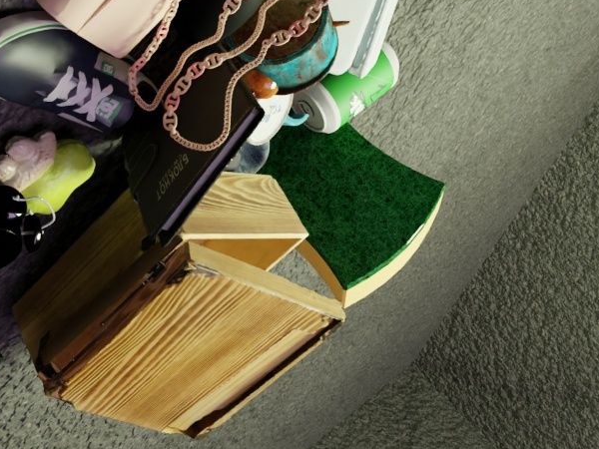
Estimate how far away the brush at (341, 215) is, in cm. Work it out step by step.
Opposite edges: (270, 142), (423, 239)
Actual size parallel to the image plane ≈ 24.1 cm
Size in pixels = √((423 − 270)² + (239 − 142)²) = 181 px
Focal length ≈ 920 px
Distance from the camera = focal length × actual size / size in pixels = 920 × 24.1 / 181 = 122.5 cm
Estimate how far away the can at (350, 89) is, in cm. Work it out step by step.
Opposite edges: (293, 112), (396, 53)
Actual size parallel to the image plane ≈ 15.7 cm
Size in pixels = √((396 − 293)² + (112 − 53)²) = 119 px
Distance from the camera = focal length × actual size / size in pixels = 920 × 15.7 / 119 = 121.4 cm
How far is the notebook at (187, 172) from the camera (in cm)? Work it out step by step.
Opposite edges: (242, 60), (134, 200)
Actual size parallel to the image plane ≈ 17.3 cm
Size in pixels = √((242 − 134)² + (200 − 60)²) = 177 px
Distance from the camera = focal length × actual size / size in pixels = 920 × 17.3 / 177 = 89.9 cm
